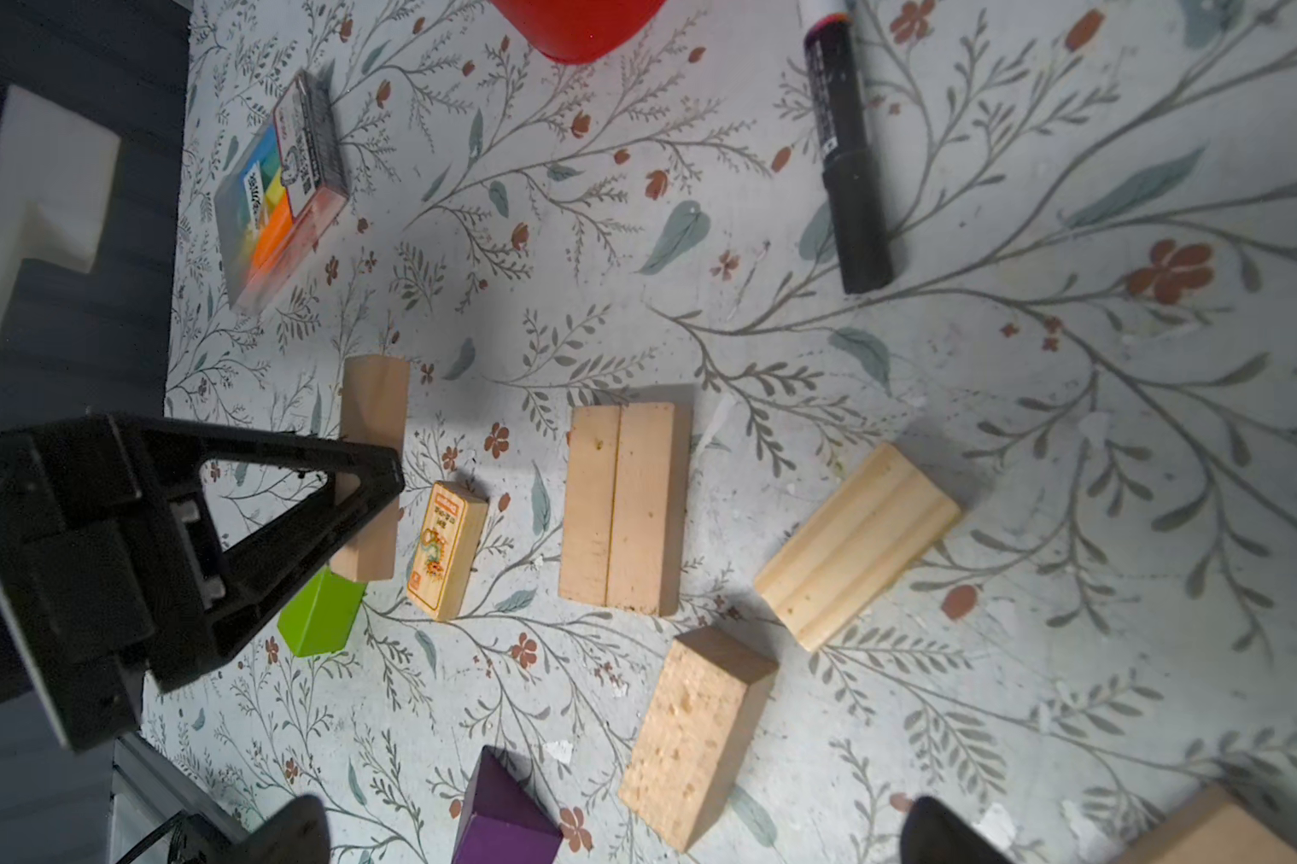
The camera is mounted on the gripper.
1. Which way do you tap the grooved block at (887, 514), left or right in this view, to close the gap between it and the lime-green block at (318, 616)?
left
2. For someone standing across from the camera and looking straight back at it, is the lime-green block at (318, 616) to the right or left of the grooved block at (887, 514)?
right
3. Turn the image a quarter turn anticlockwise: which of the grooved block at (887, 514) or the purple block at (505, 844) is then nearer the left-hand edge?
the grooved block
4. If something moved straight from the lens to each object at the same pace, which trip, to the lime-green block at (318, 616) or the grooved block at (887, 514), would be slower?
the lime-green block
